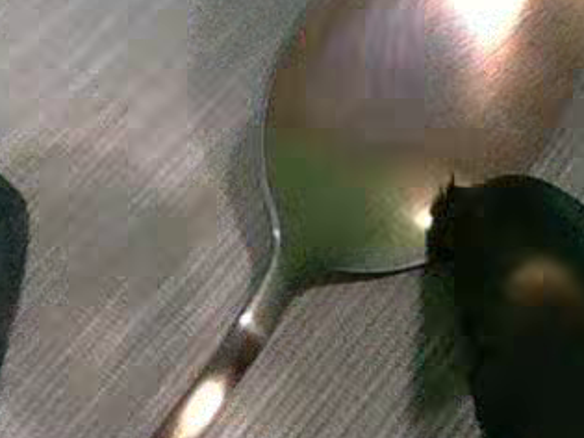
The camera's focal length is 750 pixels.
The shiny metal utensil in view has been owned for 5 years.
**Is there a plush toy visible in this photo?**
No, there is not.

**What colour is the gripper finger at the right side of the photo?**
The gripper finger at the right side is black.

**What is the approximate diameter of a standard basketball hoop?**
A standard basketball hoop is approximately 46 centimetres in diameter.

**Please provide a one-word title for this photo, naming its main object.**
Spoon

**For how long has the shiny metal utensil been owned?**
The shiny metal utensil has been owned for 5 years.

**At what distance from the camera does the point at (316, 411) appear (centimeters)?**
9.8

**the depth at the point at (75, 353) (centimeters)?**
9.8

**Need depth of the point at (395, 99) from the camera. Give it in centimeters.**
10.6

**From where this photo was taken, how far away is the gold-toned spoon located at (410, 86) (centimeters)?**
10.7

